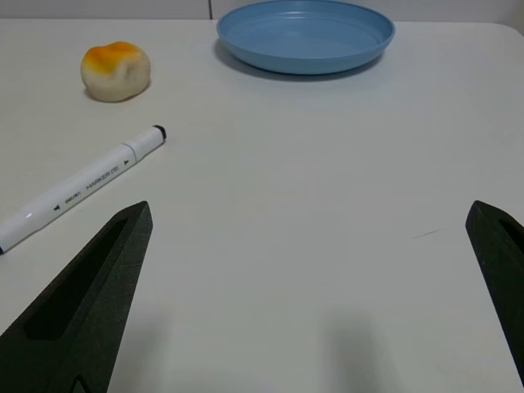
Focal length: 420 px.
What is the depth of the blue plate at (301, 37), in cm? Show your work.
Actual span ≈ 19.6 cm
Edges: (220, 37), (392, 37)
Span in the image = 392 - 220 = 172 px
Distance = focal length × actual span / span in the image = 420 × 19.6 / 172 = 47.9 cm
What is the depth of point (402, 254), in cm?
25.2
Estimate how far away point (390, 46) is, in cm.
49.7
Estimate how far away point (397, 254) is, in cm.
25.2
